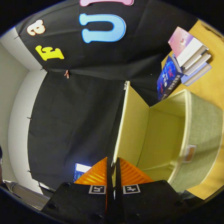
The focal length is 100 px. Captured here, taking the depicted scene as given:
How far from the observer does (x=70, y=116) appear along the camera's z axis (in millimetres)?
1035

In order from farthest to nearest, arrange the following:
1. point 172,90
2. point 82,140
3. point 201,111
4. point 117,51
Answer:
point 82,140 > point 117,51 > point 172,90 > point 201,111

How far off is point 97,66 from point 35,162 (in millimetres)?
1589

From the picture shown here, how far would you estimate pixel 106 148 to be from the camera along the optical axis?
36.60 inches

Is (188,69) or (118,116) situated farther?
(118,116)

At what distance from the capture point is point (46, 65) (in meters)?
1.15

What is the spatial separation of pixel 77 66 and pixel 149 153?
123.7 cm

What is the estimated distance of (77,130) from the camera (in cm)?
99.2

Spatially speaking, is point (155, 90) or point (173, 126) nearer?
point (173, 126)

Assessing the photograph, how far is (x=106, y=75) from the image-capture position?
3.590ft

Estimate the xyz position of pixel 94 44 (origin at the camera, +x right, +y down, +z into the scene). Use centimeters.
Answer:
(-15.1, -66.9, 67.9)

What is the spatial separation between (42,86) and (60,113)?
2.022 ft

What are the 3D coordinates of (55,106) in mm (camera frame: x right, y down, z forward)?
(-663, -84, 1078)

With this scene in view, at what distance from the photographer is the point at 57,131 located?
100.0 centimetres

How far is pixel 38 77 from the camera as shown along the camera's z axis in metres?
1.21

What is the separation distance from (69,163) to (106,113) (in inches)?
29.48

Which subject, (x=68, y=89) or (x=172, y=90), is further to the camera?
(x=68, y=89)

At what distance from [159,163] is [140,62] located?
934 millimetres

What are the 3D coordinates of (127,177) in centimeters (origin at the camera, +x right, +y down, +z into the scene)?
(1.5, 7.4, 7.9)

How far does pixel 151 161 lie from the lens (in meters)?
0.31

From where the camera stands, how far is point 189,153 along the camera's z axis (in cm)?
13.4

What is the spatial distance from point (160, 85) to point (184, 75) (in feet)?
0.81

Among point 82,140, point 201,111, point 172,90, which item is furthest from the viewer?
point 82,140
